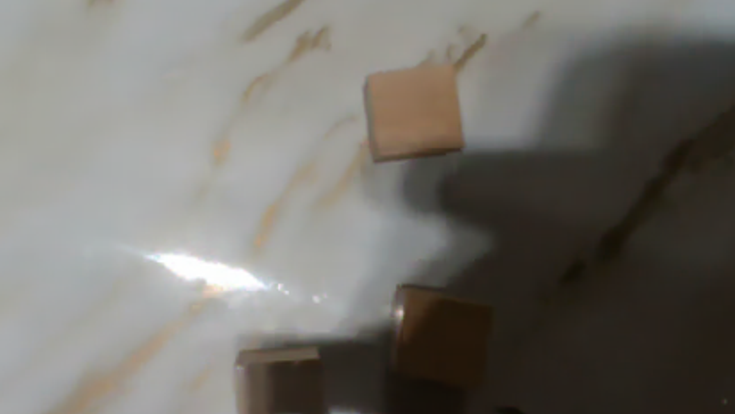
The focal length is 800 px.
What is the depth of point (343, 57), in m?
0.311
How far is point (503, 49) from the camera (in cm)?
30.8
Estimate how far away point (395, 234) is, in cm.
31.0
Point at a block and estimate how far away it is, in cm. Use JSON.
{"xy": [411, 95], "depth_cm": 28.0}
